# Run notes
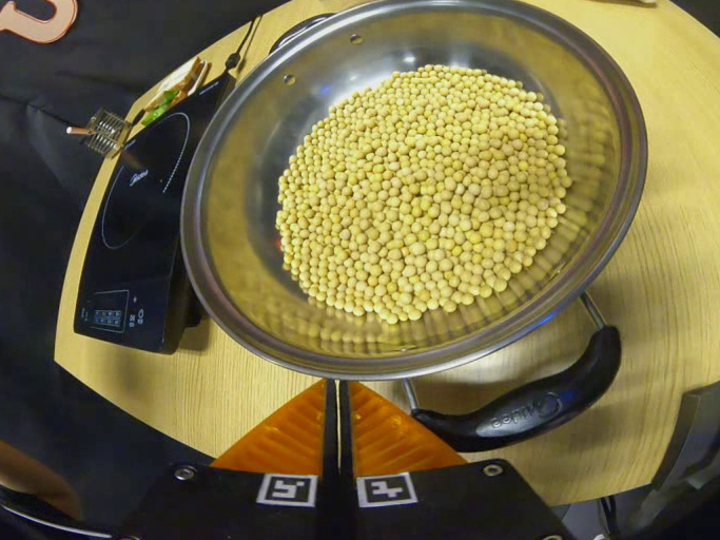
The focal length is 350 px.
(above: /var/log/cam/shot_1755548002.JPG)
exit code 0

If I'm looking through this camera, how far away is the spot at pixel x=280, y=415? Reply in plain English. It's 109 millimetres away.
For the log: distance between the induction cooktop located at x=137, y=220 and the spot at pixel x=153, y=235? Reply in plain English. About 56 millimetres apart.
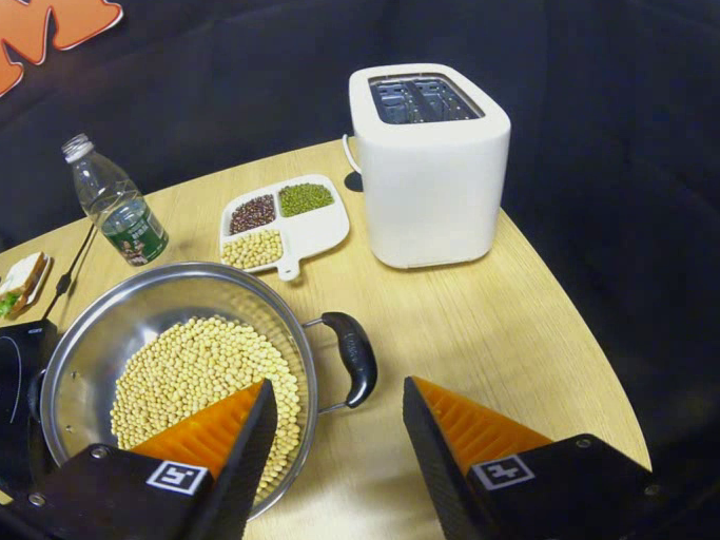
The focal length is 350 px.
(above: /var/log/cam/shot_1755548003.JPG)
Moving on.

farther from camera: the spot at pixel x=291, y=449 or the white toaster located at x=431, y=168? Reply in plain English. The white toaster located at x=431, y=168, by depth.
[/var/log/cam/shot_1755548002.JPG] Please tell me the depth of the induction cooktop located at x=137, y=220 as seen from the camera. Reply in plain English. The depth is 307 millimetres.
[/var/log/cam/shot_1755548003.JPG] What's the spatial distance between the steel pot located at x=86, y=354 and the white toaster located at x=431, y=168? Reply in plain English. That's roughly 379 millimetres.
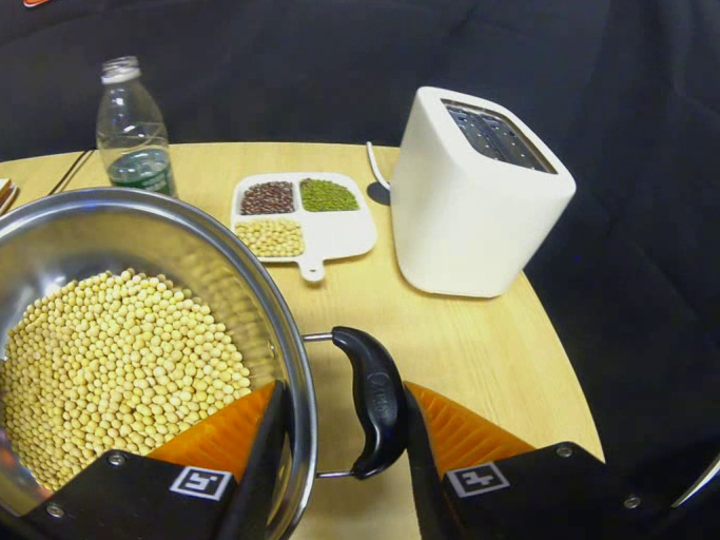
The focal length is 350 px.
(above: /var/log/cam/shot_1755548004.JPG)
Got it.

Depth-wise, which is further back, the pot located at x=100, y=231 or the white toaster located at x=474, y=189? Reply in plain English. That's the white toaster.
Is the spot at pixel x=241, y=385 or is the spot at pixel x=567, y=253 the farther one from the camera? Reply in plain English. The spot at pixel x=567, y=253 sits farther back.
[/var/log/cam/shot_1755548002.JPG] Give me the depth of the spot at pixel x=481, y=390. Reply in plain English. Maybe 163 millimetres.
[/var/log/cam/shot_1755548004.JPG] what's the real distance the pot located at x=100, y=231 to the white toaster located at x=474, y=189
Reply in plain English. Straight line: 268 millimetres.
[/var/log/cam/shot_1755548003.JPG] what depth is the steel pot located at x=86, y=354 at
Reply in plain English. The steel pot located at x=86, y=354 sits about 250 millimetres away.
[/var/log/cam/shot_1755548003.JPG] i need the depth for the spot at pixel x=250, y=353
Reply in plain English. About 270 millimetres from the camera.
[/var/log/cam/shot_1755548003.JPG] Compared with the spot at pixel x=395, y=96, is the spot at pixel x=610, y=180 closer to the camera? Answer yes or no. no
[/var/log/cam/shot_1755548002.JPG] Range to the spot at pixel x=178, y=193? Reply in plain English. I'd estimate 276 millimetres.
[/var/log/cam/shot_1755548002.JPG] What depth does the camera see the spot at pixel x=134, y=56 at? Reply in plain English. It's roughly 503 millimetres from the lens.
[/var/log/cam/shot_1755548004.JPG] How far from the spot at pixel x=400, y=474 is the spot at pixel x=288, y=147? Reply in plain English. Roughly 555 millimetres in a straight line.
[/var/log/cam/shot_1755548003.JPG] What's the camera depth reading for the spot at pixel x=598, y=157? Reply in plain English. It's roughly 505 millimetres from the lens.
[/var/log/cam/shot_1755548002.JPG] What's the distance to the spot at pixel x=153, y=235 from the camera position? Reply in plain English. About 280 millimetres from the camera.
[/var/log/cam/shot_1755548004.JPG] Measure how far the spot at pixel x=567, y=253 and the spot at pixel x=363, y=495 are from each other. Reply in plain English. Roughly 699 millimetres.
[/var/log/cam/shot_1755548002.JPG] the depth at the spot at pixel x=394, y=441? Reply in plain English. The spot at pixel x=394, y=441 sits about 94 millimetres away.
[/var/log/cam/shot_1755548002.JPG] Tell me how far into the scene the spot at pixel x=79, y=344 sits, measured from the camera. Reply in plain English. I'd estimate 433 millimetres.
